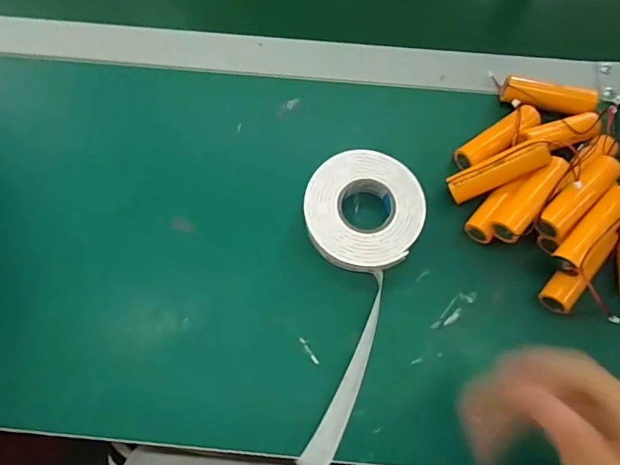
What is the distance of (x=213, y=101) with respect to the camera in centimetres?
43.1

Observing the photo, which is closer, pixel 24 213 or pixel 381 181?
pixel 381 181

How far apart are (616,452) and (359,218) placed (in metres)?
0.215

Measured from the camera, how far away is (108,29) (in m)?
0.426

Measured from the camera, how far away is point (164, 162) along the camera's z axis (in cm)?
43.6

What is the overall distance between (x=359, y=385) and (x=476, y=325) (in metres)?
0.097

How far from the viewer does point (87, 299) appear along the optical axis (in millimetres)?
400

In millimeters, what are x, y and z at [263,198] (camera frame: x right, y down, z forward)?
(-44, -32, 444)

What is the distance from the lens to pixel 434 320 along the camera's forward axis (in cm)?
34.0

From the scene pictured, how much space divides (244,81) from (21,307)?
0.268 meters

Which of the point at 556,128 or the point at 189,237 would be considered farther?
the point at 189,237

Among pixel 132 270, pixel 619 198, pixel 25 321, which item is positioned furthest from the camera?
pixel 132 270

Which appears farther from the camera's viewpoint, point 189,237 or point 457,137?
point 189,237

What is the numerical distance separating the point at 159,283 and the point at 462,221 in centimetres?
27.0

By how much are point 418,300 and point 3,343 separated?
32.0cm

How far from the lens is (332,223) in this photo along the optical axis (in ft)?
1.123

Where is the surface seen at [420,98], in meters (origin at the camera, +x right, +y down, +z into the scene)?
(0.095, -0.116, 0.402)

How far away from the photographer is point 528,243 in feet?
1.147

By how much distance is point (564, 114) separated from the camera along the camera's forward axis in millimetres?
368

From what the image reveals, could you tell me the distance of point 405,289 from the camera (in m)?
0.346

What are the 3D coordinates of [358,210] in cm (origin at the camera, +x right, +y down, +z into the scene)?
(3.8, -1.7, 36.6)

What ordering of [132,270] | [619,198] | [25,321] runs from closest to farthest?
[619,198], [25,321], [132,270]

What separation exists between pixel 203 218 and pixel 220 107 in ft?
0.341
